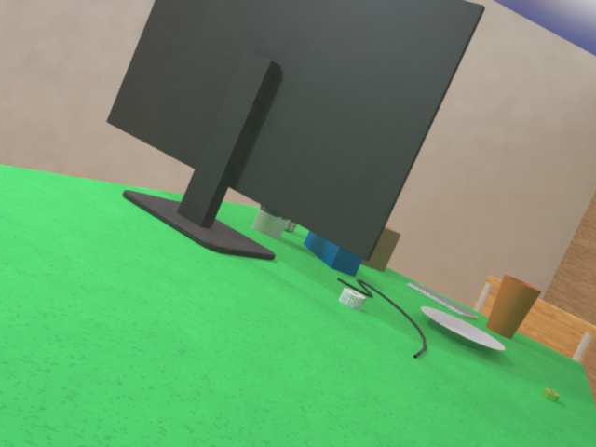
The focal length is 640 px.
distance camera the plate located at (x=461, y=330)
A rough figure will do.
Answer:
Somewhere near 43 in.
Relative to the camera, is the cup located at (x=511, y=305) nearer than the monitor located at (x=291, y=108)? (yes/no)
Answer:
No
Let me know the depth of the spot at (x=221, y=169). A rough figure will do.
Answer:
38 in or so.
need distance the cup located at (x=511, y=305) to the monitor located at (x=291, y=108)
A rough figure will do.
Answer:
Roughly 25 in.
Let me know the depth of the spot at (x=118, y=127). A rough figure will do.
Answer:
Depth: 45 in.
depth from camera for the spot at (x=381, y=353)
A rough figure will do.
Answer:
The camera is 30 in from the spot at (x=381, y=353).
How much larger is the depth of the spot at (x=335, y=255) than that of the spot at (x=301, y=168)? A rough figure will do.
Answer:
10 in, approximately.
